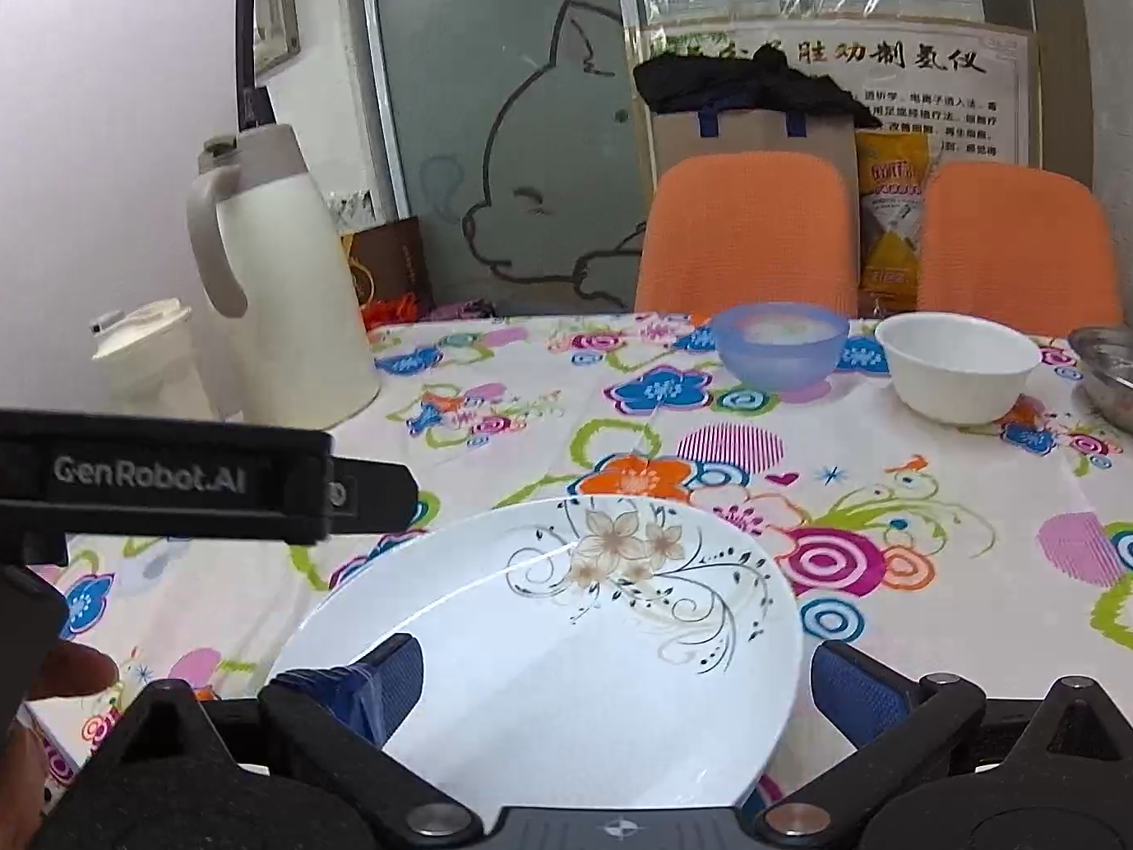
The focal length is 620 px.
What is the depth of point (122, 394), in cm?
30.7
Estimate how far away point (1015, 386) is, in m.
0.308
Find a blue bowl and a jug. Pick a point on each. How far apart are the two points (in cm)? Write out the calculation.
Blue bowl: pixel (757, 345), depth ~ 37.6 cm
Jug: pixel (264, 241), depth ~ 36.5 cm
Difference across the image ~ 36.0 cm
Depth difference = 37.6 - 36.5 = 1.1 cm
Straight-line distance = sqrt(difference across the image**2 + depth difference**2) = sqrt(36.0**2 + 1.1**2) = 36.0 cm
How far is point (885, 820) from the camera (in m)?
0.053
